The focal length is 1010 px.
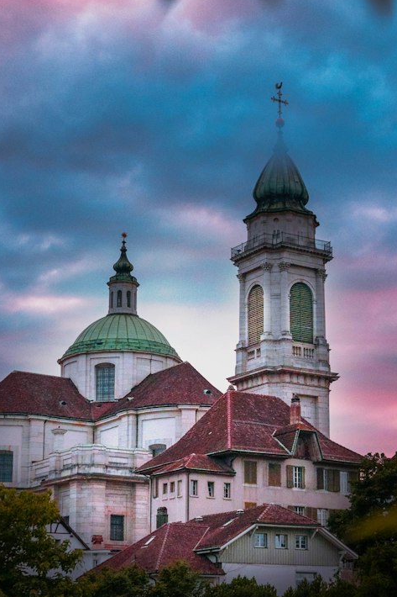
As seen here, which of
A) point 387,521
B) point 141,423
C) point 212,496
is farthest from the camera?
point 141,423

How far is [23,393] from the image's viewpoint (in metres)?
78.1

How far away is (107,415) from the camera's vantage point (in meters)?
77.2

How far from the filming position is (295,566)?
45.4 meters

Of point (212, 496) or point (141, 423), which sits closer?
point (212, 496)

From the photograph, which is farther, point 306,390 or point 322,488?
point 306,390

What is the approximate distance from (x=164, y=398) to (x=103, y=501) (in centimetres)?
1060

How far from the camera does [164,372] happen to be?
78.7 metres

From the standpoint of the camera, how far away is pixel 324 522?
55.3 metres

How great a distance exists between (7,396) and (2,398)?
360 mm

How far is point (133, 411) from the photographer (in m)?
73.9

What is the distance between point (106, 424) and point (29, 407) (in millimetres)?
5936

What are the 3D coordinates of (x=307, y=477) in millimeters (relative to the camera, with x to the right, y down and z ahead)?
(6176, 10101, 56604)

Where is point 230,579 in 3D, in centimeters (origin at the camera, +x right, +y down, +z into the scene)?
(136, 1208, 4267)

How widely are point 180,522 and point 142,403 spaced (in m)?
26.5

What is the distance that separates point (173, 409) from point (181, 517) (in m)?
18.0

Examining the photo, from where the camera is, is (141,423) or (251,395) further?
(141,423)

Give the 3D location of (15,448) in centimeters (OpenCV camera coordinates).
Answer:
(-1375, 1128, 7581)

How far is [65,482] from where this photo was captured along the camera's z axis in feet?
222

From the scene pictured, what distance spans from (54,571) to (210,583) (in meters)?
7.59

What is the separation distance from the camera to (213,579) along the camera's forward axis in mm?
42628

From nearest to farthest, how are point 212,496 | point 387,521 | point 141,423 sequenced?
point 387,521, point 212,496, point 141,423

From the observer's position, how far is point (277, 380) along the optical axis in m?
75.9
